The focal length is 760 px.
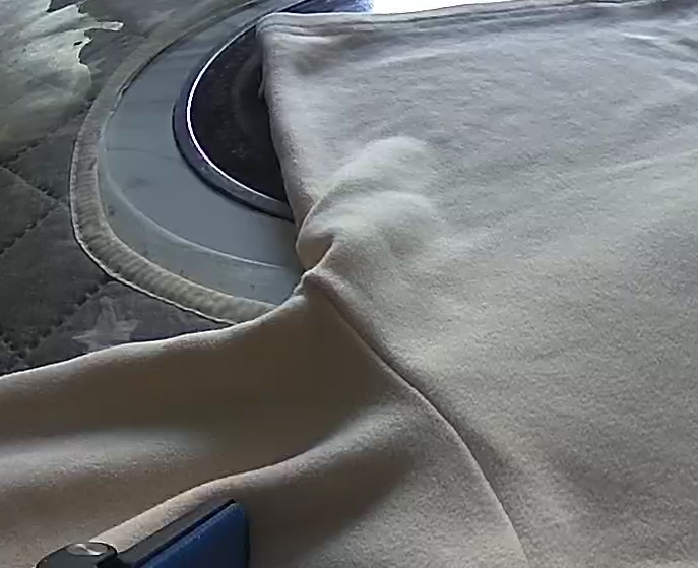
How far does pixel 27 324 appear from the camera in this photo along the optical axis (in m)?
0.226

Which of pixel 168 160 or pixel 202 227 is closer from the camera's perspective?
pixel 202 227

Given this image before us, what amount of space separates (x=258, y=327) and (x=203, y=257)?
0.063 m

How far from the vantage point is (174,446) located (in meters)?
0.176

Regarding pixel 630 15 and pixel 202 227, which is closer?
pixel 202 227

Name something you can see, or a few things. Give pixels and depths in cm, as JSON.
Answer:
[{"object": "cream sweater", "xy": [590, 260], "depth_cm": 20.6}]

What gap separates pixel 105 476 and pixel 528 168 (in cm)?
16.6

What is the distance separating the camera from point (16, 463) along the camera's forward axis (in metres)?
0.178

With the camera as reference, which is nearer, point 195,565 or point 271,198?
point 195,565

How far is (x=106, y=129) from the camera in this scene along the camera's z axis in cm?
31.5

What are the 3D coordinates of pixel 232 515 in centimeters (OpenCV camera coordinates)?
(-2.4, 4.5, 14.5)

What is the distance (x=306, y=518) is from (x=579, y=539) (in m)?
0.057

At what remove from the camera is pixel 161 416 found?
0.598 ft

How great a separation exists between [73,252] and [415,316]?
5.06 inches

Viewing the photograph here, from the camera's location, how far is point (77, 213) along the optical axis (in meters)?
0.267

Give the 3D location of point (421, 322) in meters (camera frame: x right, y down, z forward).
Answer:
(0.018, 0.010, 0.190)

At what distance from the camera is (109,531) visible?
6.41 inches

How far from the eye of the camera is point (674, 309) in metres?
0.186
